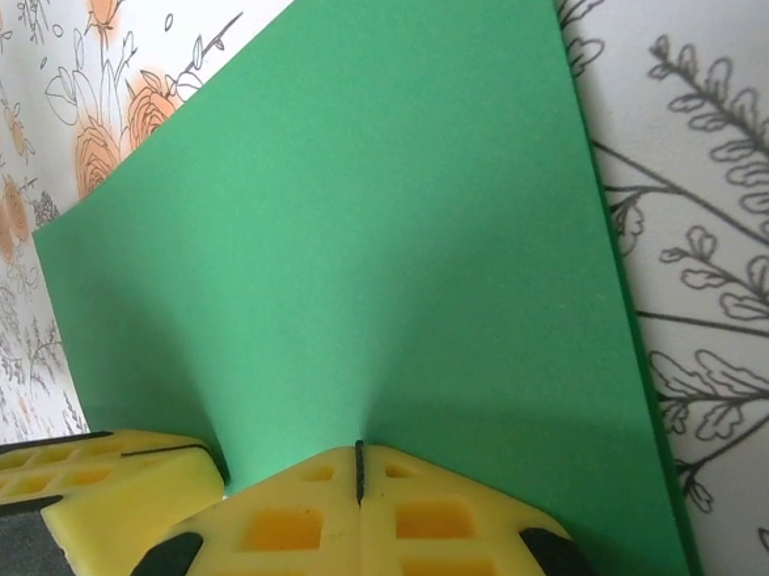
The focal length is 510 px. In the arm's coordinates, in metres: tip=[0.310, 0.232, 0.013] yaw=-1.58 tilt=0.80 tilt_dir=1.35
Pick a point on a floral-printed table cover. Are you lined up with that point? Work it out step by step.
Floral-printed table cover: pixel (63, 60)
Going straight down, the gripper lands at: (364, 467)
Offset right in the image ≈ -0.117 m
Offset up in the image ≈ 0.080 m
Image right, in the arm's axes = (cos(yaw), sin(yaw)) = (cos(-1.58), sin(-1.58)) = (-0.009, -1.000)
Image up, in the arm's axes = (-sin(yaw), cos(yaw)) = (1.000, -0.009)
Move = offset right × image right + offset up × image up = -0.117 × (-0.009, -1.000) + 0.080 × (1.000, -0.009) = (0.081, 0.116) m
Goal = tip + move = (0.310, 0.232) + (0.081, 0.116) = (0.391, 0.348) m
Distance to move = √(0.081² + 0.116²) = 0.141 m
Lined up (within 0.02 m)? 0.141 ≥ 0.02, so no
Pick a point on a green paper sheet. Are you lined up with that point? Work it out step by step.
Green paper sheet: pixel (354, 246)
Going straight down, the gripper lands at: (364, 467)
Offset right in the image ≈ 0.000 m
Offset up in the image ≈ 0.041 m
Image right, in the arm's axes = (cos(yaw), sin(yaw)) = (cos(-1.58), sin(-1.58)) = (-0.009, -1.000)
Image up, in the arm's axes = (-sin(yaw), cos(yaw)) = (1.000, -0.009)
Move = offset right × image right + offset up × image up = 0.000 × (-0.009, -1.000) + 0.041 × (1.000, -0.009) = (0.041, 0.000) m
Goal = tip + move = (0.310, 0.232) + (0.041, 0.000) = (0.351, 0.232) m
Distance to move = √(0.041² + 0.000²) = 0.041 m
Lined up (within 0.02 m)? 0.041 ≥ 0.02, so no
